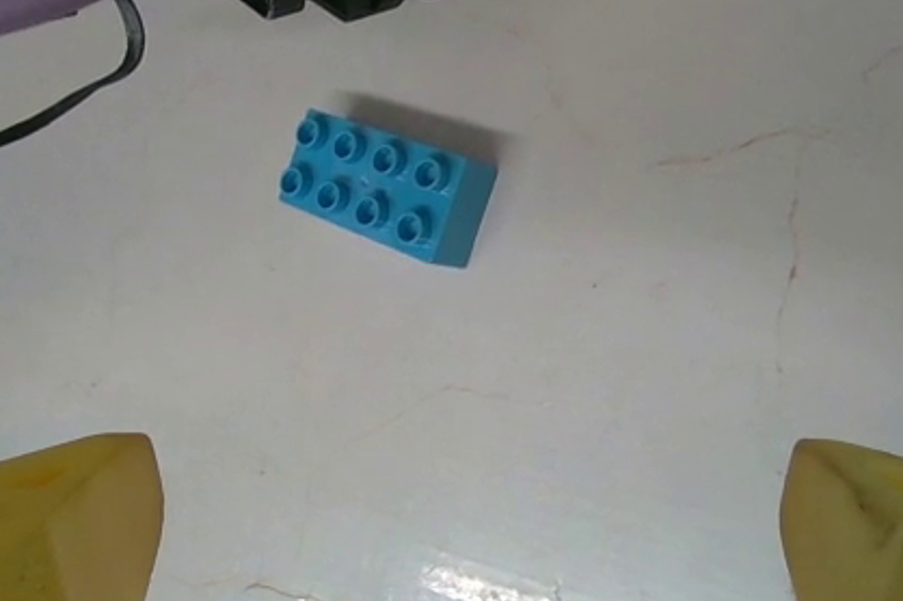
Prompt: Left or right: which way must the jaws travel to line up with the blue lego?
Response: Easy: left.

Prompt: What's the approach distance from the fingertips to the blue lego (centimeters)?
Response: Still 15.3 cm.

